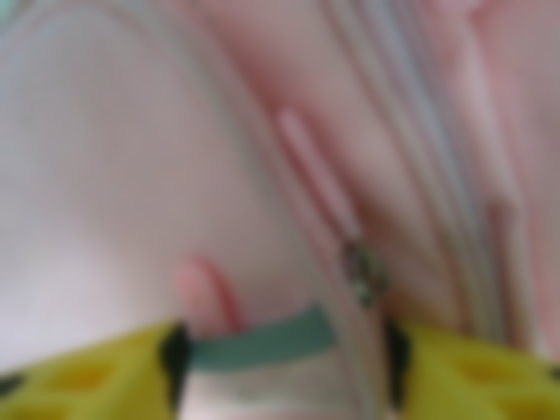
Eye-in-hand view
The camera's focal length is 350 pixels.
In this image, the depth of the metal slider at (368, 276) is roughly 73 mm.
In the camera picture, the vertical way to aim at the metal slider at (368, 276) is up.
